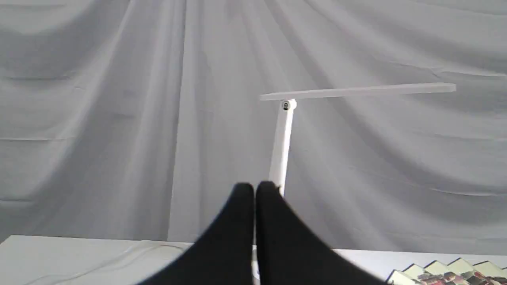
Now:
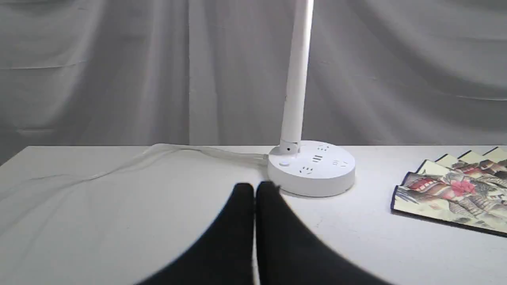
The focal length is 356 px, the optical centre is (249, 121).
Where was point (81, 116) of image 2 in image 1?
[63, 190]
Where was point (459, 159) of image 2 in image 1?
[425, 269]
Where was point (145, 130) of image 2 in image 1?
[125, 207]
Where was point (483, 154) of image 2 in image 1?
[447, 264]
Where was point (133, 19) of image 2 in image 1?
[128, 100]
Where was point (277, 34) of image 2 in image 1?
[262, 122]
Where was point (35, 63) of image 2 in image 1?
[25, 135]
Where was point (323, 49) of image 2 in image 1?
[305, 138]
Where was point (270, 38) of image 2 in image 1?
[255, 125]
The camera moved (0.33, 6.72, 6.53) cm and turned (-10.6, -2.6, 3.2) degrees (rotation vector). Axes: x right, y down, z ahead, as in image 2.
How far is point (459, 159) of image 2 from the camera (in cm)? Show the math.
Same point in image 1: (425, 269)
Lens distortion: small
With the camera's turn undone = (425, 269) rotated by (10.6, 2.6, -3.2) degrees = (441, 189)
Disparity in y = 189 - 159 = 30 px
Pixels from centre = 189 - 121 = 68 px
Depth = (focal length × move down - pixels from centre × move ahead) / disparity = (356 × 6.72 - 68 × 6.53) / 30 = (2392.32 - 444.04) / 30 = 1948.28 / 30 = 64.9 cm
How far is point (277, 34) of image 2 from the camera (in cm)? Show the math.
Same point in image 1: (262, 122)
Lens distortion: small
With the camera's turn undone = (262, 122) rotated by (10.6, 2.6, -3.2) degrees = (277, 54)
Disparity in y = 54 - 34 = 20 px
Pixels from centre = 54 - 121 = -67 px
Depth = (focal length × move down - pixels from centre × move ahead) / disparity = (356 × 6.72 - (-67) × 6.53) / 20 = (2392.32 - (-437.51)) / 20 = 2829.83 / 20 = 141.5 cm
